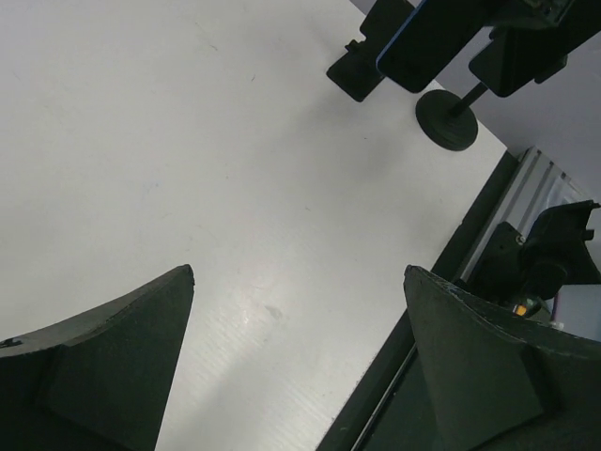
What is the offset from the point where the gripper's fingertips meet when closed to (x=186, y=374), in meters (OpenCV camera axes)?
(-0.106, 0.115, 0.189)

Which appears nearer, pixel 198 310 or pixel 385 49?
pixel 198 310

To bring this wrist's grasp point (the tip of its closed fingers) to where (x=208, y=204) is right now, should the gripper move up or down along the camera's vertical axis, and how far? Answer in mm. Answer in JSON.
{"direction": "up", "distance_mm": 47}

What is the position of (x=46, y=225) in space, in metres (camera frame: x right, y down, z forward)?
(-0.241, -0.006, 0.344)

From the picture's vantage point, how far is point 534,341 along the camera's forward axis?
73mm

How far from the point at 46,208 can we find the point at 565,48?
0.570 metres

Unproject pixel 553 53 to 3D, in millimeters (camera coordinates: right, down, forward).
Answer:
(286, -203, 414)

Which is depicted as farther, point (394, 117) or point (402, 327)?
point (394, 117)

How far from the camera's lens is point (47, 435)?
0.068 meters

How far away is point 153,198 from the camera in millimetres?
388

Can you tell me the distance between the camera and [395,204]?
0.500 meters

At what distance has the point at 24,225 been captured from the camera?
33.7 cm

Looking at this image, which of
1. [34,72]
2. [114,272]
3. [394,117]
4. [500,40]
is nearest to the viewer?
[114,272]

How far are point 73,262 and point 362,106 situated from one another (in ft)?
1.392

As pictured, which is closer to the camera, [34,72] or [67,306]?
[67,306]

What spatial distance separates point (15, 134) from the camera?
1.192 feet

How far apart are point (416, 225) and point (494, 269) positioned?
0.373 feet

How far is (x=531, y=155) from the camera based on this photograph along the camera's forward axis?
2.130ft

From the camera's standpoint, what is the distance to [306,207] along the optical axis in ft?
1.476

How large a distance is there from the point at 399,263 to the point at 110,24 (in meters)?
0.465

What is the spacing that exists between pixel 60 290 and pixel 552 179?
2.431ft

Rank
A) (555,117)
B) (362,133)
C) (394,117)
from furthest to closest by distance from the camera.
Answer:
(555,117), (394,117), (362,133)

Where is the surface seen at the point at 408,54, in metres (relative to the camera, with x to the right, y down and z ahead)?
(0.119, -0.200, 0.412)

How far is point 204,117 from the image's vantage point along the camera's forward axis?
1.462ft

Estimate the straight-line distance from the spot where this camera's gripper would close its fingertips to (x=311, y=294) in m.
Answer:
0.266

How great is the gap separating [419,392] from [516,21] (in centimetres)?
39.0

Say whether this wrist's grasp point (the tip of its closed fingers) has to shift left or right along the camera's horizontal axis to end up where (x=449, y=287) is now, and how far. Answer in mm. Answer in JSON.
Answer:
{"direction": "right", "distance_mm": 48}
